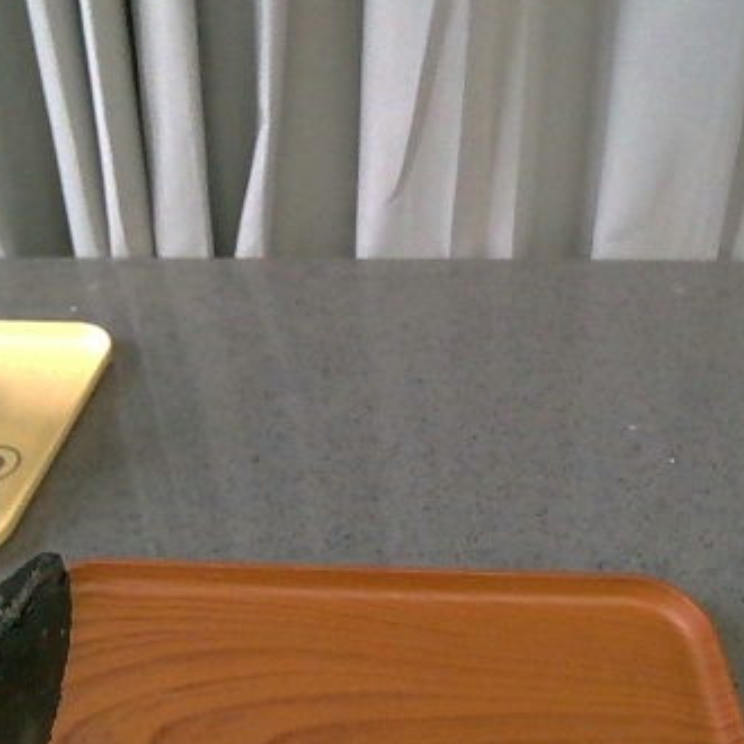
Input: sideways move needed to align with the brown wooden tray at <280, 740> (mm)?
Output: 42 mm to the left, approximately.
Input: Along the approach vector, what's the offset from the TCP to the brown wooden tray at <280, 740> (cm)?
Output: 15.5 cm or so.
